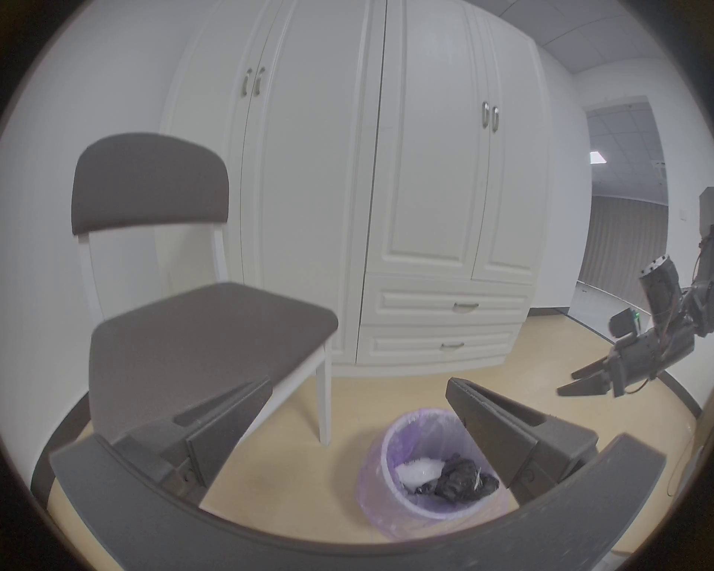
The real-world distance between the spot at pixel column 375, row 154 and the spot at pixel column 233, row 263 is approximately 55.4 centimetres.
Depth comparison of the spot at pixel column 484, row 279 and the spot at pixel column 233, row 263: the farther is the spot at pixel column 484, row 279.
The straight-line distance between the spot at pixel column 192, row 391 and the spot at pixel column 311, row 286 is 48.1 centimetres.
